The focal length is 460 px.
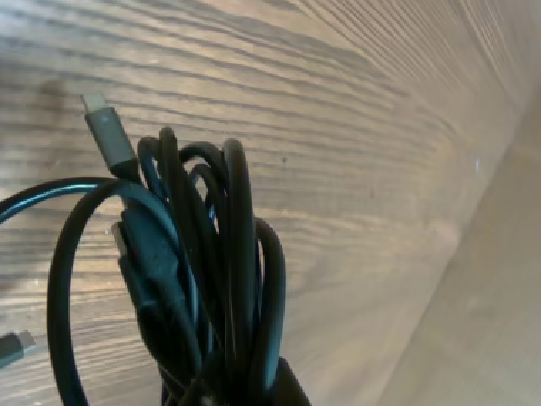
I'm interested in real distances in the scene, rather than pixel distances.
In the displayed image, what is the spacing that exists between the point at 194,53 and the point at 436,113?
1.106 feet

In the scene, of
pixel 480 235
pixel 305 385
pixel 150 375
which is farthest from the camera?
pixel 480 235

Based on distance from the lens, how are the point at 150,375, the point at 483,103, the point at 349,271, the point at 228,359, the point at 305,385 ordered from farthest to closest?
the point at 483,103, the point at 305,385, the point at 349,271, the point at 150,375, the point at 228,359

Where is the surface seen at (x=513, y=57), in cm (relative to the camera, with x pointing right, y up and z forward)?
(30.9, 18.5, 60.1)

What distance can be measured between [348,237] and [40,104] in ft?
1.063

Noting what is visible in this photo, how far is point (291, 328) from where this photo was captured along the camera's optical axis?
431 millimetres

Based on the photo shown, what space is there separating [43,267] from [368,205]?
0.315 meters

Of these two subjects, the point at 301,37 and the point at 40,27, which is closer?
the point at 40,27

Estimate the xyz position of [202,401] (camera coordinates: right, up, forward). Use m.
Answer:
(-0.010, -0.030, 0.070)

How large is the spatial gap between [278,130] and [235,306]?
0.708 ft

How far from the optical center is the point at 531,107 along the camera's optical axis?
2.593 feet

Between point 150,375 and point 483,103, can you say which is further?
point 483,103

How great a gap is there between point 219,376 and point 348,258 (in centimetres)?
39.7

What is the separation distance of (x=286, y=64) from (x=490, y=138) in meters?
0.525

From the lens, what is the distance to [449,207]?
0.676 metres

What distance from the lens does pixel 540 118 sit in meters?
0.782

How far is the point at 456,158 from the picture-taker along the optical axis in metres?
0.602

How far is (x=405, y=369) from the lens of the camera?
0.877 meters

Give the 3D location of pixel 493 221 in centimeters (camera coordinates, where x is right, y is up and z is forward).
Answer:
(38.6, -3.3, 81.2)

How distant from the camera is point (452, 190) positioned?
648mm

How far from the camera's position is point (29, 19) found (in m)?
0.156

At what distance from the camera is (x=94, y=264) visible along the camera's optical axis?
221 mm

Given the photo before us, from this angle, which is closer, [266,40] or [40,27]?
[40,27]
